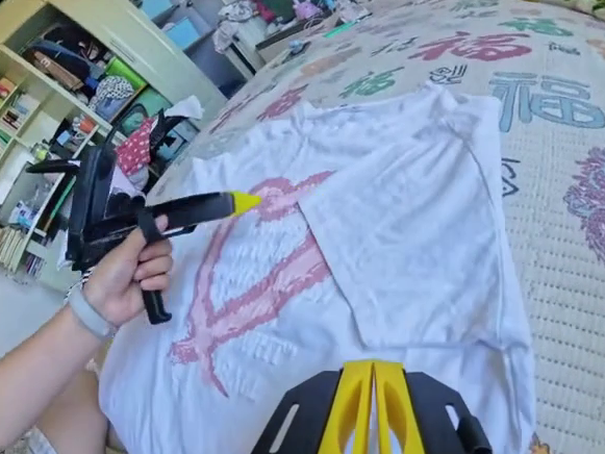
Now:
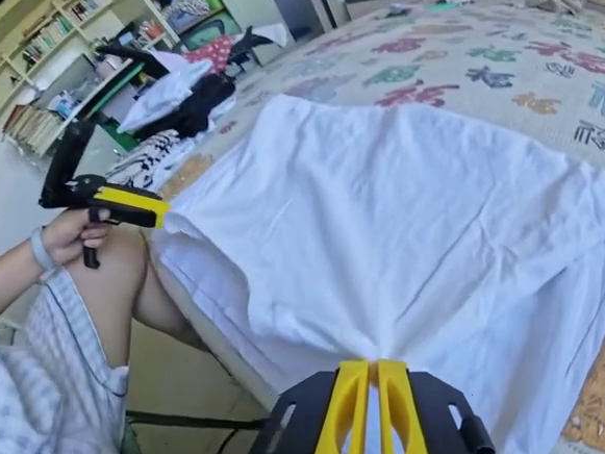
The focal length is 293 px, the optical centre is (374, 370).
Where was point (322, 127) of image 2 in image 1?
[197, 262]
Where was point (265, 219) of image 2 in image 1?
[161, 396]
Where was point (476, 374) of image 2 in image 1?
out of view
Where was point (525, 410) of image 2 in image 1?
out of view
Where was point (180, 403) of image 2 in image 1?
out of view
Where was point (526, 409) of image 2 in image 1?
out of view
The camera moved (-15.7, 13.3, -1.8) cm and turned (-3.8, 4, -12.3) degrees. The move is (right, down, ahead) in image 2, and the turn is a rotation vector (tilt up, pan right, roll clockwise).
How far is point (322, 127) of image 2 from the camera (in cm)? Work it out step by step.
Same point in image 1: (197, 262)
Lens distortion: too large to triangulate
Depth ≈ 34.7 cm
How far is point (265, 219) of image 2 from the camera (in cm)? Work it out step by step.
Same point in image 1: (161, 396)
Lens distortion: too large to triangulate
Depth ≈ 31.0 cm
